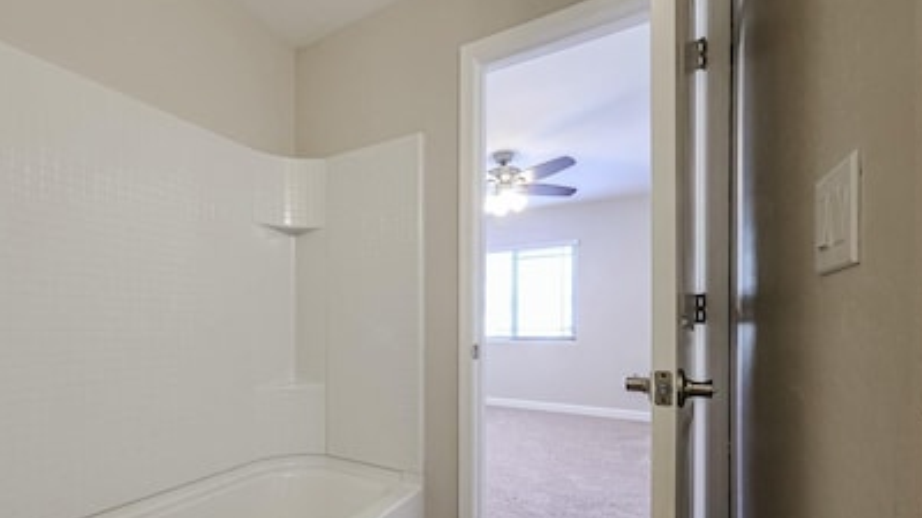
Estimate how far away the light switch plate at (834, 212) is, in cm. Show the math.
Opposite edges: (839, 162), (838, 271)
Real size ~ 12.9 cm
Size in pixels = sqrt((839 - 838)**2 + (271 - 162)**2) = 109 px
Focal length ~ 460 px
Distance from the camera = focal length * real size / size in pixels = 460 * 12.9 / 109 = 54.4 cm
